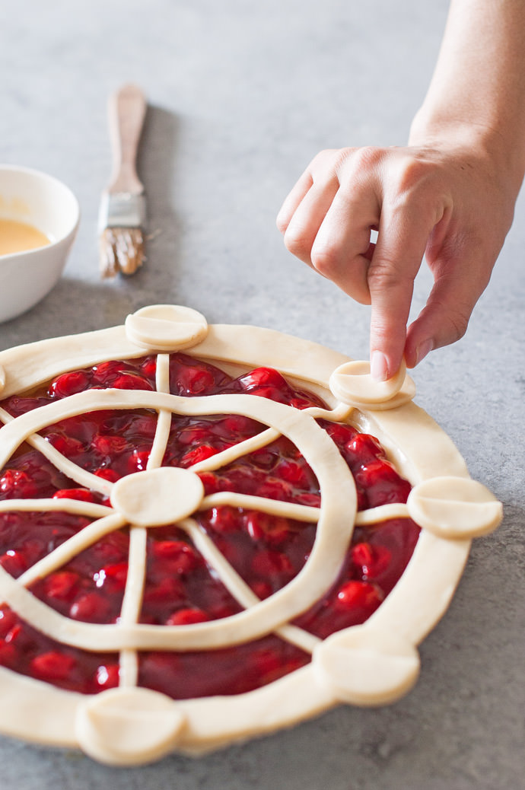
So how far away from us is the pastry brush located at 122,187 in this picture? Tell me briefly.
Somewhere near 34.2in.

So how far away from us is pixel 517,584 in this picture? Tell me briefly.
Somewhere near 23.6in.

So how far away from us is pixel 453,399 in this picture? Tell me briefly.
Somewhere near 28.3in.

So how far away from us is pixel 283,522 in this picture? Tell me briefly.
Somewhere near 22.1in.

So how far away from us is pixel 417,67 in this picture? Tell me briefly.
Somewhere near 44.1in.

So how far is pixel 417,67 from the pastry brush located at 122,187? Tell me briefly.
~15.0in

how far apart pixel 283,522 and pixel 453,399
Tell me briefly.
My estimate is 7.8in.

